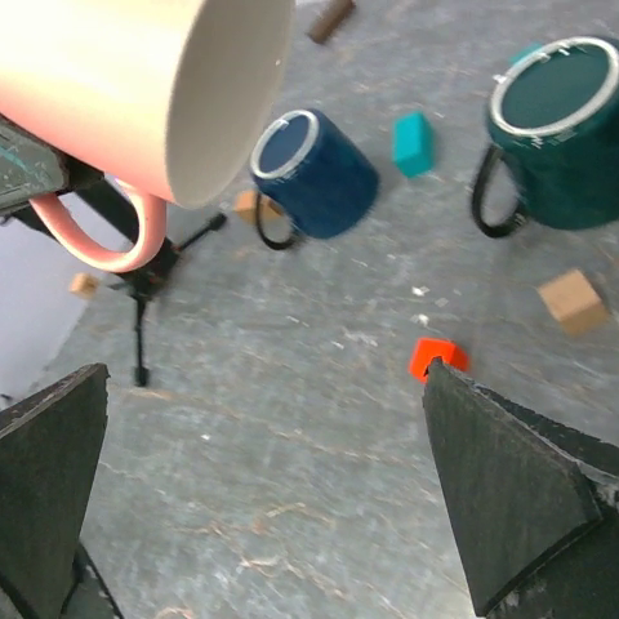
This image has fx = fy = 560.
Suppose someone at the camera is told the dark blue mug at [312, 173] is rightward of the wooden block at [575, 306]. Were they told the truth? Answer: No
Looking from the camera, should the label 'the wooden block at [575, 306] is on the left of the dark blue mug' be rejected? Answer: Yes
